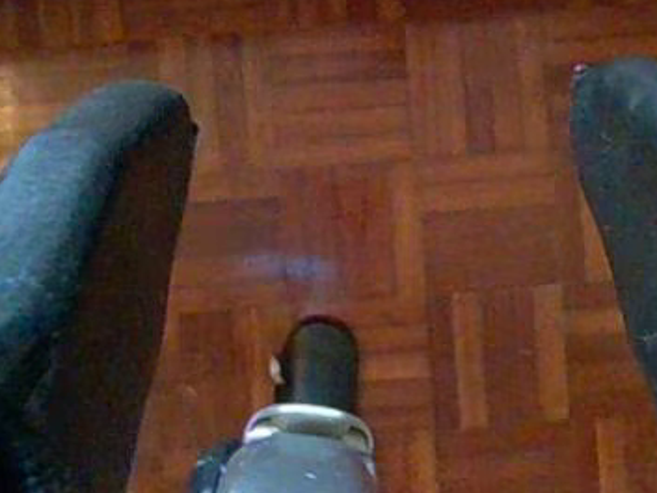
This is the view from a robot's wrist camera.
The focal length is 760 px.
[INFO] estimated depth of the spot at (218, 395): 29.0 inches
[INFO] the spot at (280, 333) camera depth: 28.3 inches
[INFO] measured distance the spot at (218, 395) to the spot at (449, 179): 11.9 inches
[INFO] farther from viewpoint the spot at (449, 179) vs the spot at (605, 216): The spot at (449, 179)
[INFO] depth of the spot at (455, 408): 28.5 inches
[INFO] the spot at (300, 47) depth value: 26.8 inches
